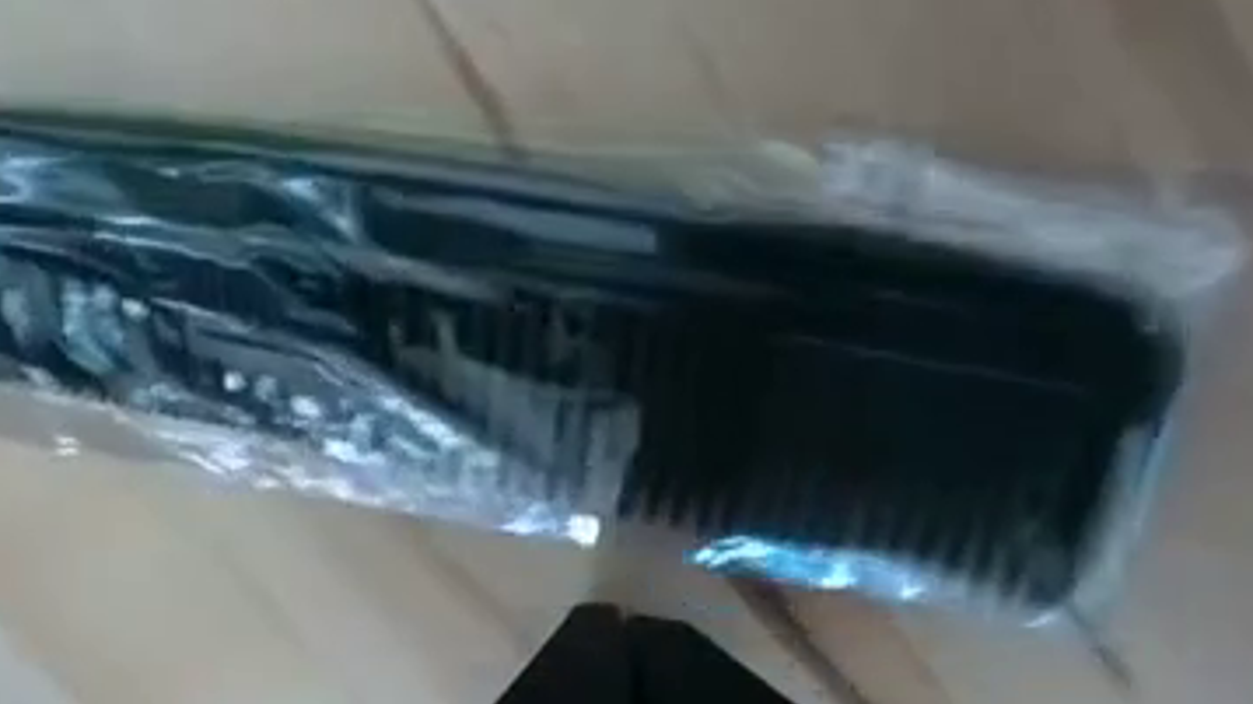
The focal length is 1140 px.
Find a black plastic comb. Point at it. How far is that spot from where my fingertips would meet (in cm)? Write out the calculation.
Where the fingertips would meet: at (624, 649), depth ≈ 10.9 cm
Black plastic comb: at (502, 330), depth ≈ 9.6 cm
Forward = object depth − fingertip depth = 9.6 − 10.9 = -1.3 cm
Right of the fingertips ≈ -1.2 cm
Down from the fingertips ≈ -2.9 cm
Total distance = √(forward² + right² + down²) = √((-1.3)² + (-1.2)² + (-2.9)²) = 3.4 cm
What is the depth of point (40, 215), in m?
0.104
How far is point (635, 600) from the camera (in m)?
0.107
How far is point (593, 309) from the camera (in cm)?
9.3
